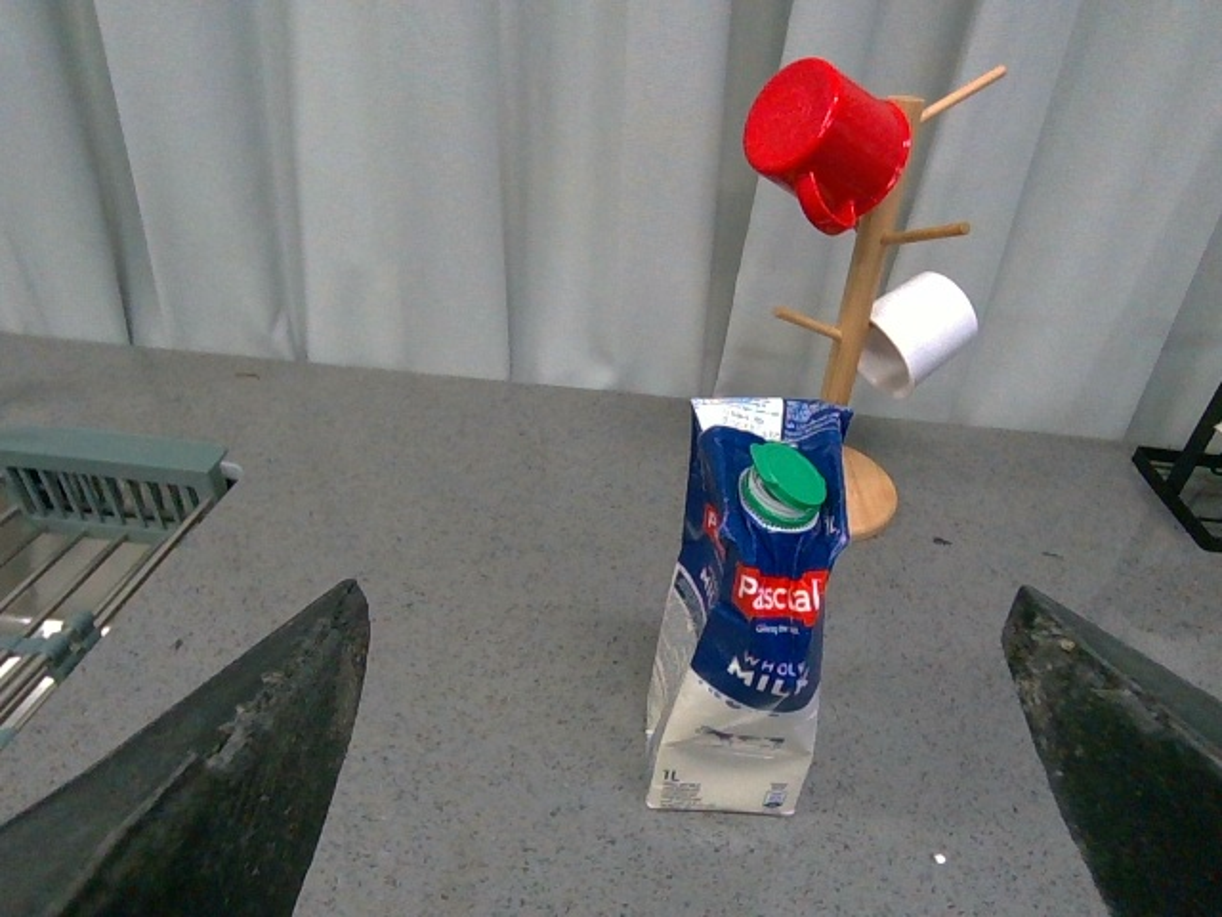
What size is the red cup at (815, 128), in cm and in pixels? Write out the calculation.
Actual size ≈ 9.3 cm
Edges: (767, 83), (886, 194)
Size in the image = √((886 − 767)² + (194 − 83)²) = 163 px
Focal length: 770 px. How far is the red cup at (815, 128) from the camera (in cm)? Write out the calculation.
Distance from the camera = focal length × actual size ÷ size in the image = 770 × 9.3 ÷ 163 = 43.9 cm
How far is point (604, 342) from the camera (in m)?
0.714
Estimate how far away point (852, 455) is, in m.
0.637
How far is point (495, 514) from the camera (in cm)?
56.7
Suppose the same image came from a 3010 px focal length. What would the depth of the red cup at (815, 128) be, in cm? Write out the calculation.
Distance from the camera = focal length × actual size ÷ size in the image = 3010 × 9.3 ÷ 163 = 171.7 cm
